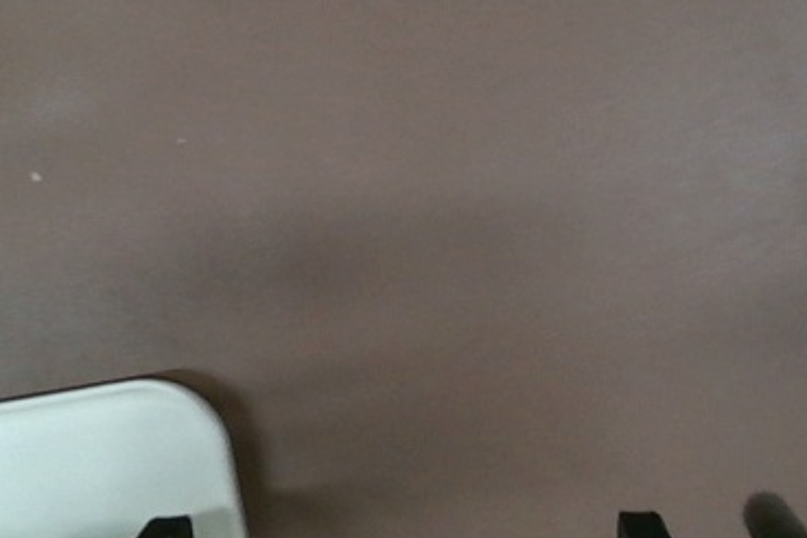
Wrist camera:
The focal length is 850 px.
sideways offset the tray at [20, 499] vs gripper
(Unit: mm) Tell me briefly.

Roughly 171 mm left for the tray at [20, 499].

